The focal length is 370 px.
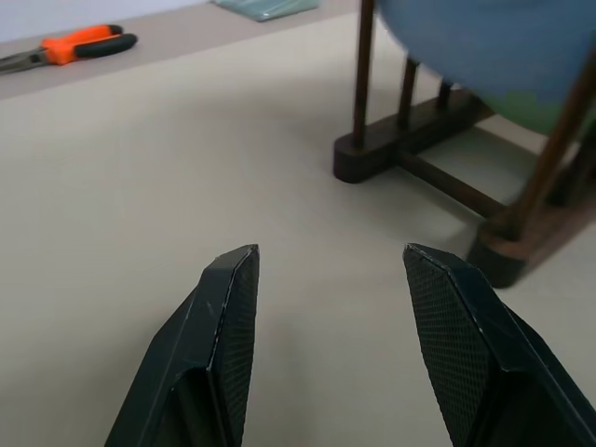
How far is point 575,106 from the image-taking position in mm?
113

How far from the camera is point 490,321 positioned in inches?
2.56

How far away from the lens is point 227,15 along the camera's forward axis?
0.502 m

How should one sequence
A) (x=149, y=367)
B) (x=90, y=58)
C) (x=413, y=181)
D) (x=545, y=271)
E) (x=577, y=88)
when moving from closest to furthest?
(x=149, y=367)
(x=577, y=88)
(x=545, y=271)
(x=413, y=181)
(x=90, y=58)

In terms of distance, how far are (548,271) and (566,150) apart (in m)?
0.062

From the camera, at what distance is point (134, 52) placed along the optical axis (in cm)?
40.1

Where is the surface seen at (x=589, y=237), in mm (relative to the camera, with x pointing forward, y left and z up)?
(174, -141, -6)

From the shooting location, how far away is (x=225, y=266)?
0.080 m

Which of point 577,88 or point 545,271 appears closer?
point 577,88

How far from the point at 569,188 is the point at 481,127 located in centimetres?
10.7

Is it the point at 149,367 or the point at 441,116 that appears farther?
the point at 441,116

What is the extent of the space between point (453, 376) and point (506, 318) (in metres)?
0.016

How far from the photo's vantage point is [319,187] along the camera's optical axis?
0.208 meters

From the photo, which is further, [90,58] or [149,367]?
[90,58]

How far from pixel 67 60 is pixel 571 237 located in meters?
0.463

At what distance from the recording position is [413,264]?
0.097 meters

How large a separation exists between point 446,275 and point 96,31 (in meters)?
0.476

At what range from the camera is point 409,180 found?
211 millimetres

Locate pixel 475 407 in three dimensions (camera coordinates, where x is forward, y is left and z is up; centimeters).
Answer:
(6.4, -3.2, -3.2)

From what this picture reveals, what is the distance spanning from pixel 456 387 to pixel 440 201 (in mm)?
140

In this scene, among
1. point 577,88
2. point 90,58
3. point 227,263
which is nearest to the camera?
point 227,263

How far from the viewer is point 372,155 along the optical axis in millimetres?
206

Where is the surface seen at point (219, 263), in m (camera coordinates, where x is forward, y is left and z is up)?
(0.083, 0.018, -0.009)
